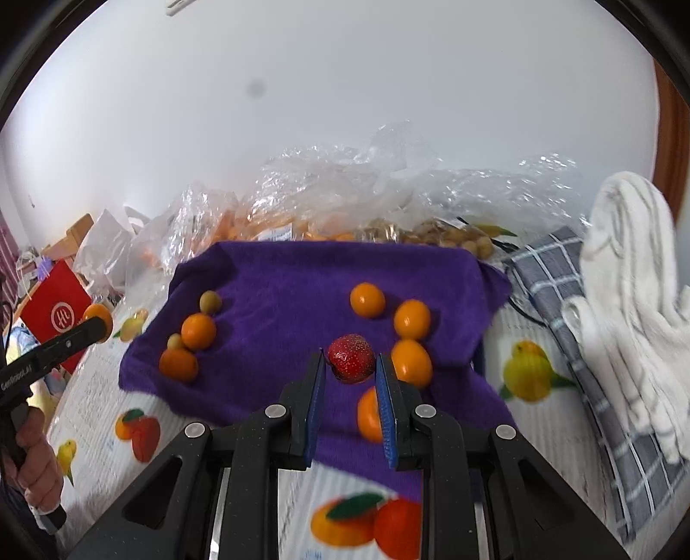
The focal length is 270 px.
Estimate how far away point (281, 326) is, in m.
0.258
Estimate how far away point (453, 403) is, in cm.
17.1
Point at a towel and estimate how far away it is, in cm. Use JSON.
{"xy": [284, 280], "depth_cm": 30.9}
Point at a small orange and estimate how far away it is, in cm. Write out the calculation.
Location: (412, 318)
Opposite edges: (394, 317), (431, 322)
Size in pixels = √((431 − 394)² + (322 − 317)²) = 37 px
Physical size ≈ 3.2 cm
Distance from the camera = focal length × physical size ÷ size in pixels = 270 × 3.2 ÷ 37 = 23.4 cm
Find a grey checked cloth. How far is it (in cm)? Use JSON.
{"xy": [552, 267], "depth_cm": 21.1}
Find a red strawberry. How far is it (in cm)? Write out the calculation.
Location: (351, 359)
Opposite edges: (341, 336), (362, 382)
Size in pixels = √((362 − 341)² + (382 − 336)²) = 51 px
Physical size ≈ 2.3 cm
Distance from the camera = focal length × physical size ÷ size in pixels = 270 × 2.3 ÷ 51 = 12.2 cm
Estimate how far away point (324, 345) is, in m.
0.234
